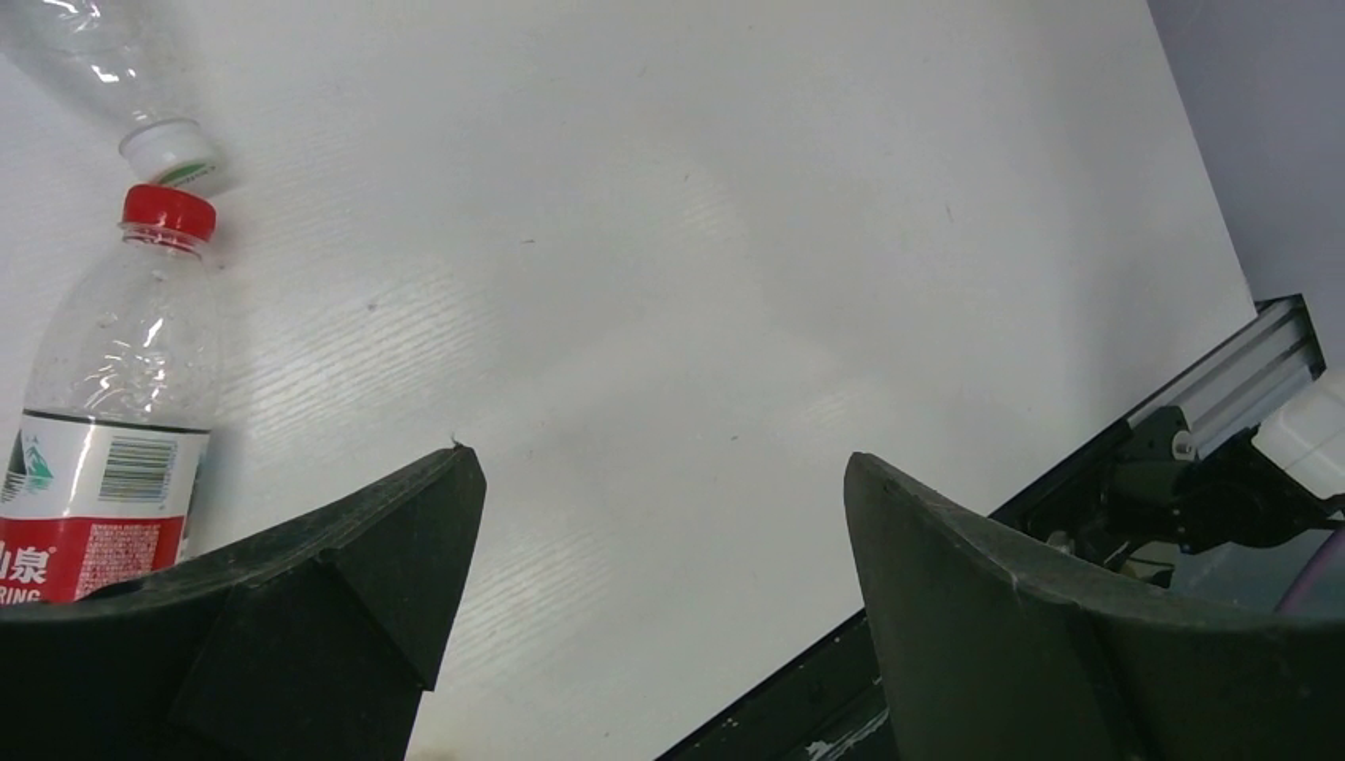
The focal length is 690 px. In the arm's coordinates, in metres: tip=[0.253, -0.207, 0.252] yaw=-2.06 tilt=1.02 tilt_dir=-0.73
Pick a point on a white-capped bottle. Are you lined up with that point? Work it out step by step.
White-capped bottle: pixel (88, 57)
Where the gripper would land if lowered vertically: (515, 452)
Offset right in the image ≈ -0.200 m
Offset up in the image ≈ 0.179 m
Image right, in the arm's axes = (cos(yaw), sin(yaw)) = (cos(-2.06), sin(-2.06)) = (-0.470, -0.883)
Image up, in the arm's axes = (-sin(yaw), cos(yaw)) = (0.883, -0.470)
Move = offset right · image right + offset up · image up = -0.200 · (-0.470, -0.883) + 0.179 · (0.883, -0.470) = (0.252, 0.092) m
New position = tip + move = (0.253, -0.207) + (0.252, 0.092) = (0.505, -0.115) m
Distance to move = √(0.252² + 0.092²) = 0.268 m
Lined up (within 0.02 m)? 0.268 ≥ 0.02, so no
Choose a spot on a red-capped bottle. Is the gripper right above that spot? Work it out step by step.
Red-capped bottle: pixel (110, 411)
Where the gripper would land if lowered vertically: (515, 452)
Offset right in the image ≈ -0.162 m
Offset up in the image ≈ 0.016 m
Image right, in the arm's axes = (cos(yaw), sin(yaw)) = (cos(-2.06), sin(-2.06)) = (-0.470, -0.883)
Image up, in the arm's axes = (-sin(yaw), cos(yaw)) = (0.883, -0.470)
Move = offset right · image right + offset up · image up = -0.162 · (-0.470, -0.883) + 0.016 · (0.883, -0.470) = (0.090, 0.136) m
New position = tip + move = (0.253, -0.207) + (0.090, 0.136) = (0.343, -0.071) m
Distance to move = √(0.090² + 0.136²) = 0.163 m
Lined up (within 0.02 m)? 0.163 ≥ 0.02, so no
